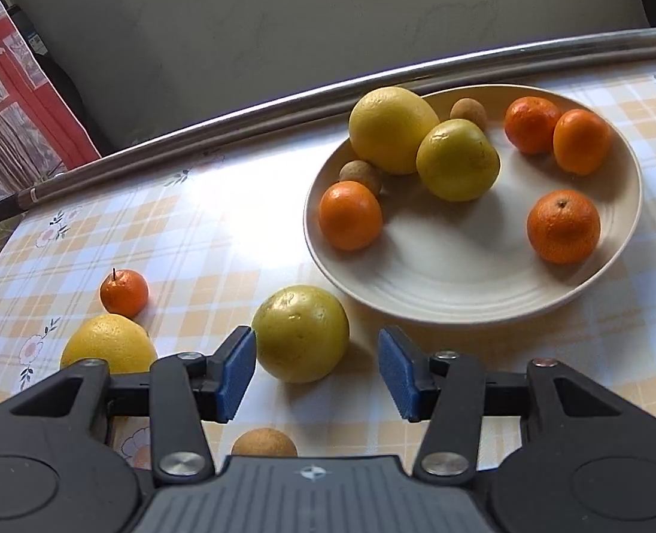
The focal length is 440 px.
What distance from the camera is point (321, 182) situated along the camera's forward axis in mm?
278

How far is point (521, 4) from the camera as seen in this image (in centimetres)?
107.9

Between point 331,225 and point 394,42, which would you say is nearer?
point 331,225

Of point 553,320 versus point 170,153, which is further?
point 170,153

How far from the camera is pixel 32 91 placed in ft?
2.493

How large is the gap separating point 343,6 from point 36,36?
111.8cm

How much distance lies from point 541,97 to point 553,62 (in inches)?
3.23

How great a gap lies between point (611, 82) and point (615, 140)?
122 millimetres

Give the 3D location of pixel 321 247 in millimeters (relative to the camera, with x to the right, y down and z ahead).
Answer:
(-4, -10, 243)

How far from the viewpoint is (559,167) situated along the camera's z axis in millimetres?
242

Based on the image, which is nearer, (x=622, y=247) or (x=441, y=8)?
(x=622, y=247)

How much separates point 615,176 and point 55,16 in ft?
5.632

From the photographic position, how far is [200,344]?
0.841 ft

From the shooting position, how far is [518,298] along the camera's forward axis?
200 mm

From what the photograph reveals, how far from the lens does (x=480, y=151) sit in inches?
8.64

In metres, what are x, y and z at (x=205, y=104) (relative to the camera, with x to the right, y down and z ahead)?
(-0.436, -0.568, 1.465)

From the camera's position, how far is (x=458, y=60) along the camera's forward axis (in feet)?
1.073

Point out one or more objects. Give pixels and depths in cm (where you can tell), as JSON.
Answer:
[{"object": "yellow-green citrus", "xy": [301, 332], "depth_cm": 19.3}, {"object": "mandarin", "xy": [124, 294], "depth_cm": 27.9}, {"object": "plate", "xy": [435, 291], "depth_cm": 22.2}, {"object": "metal pole", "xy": [368, 82]}]
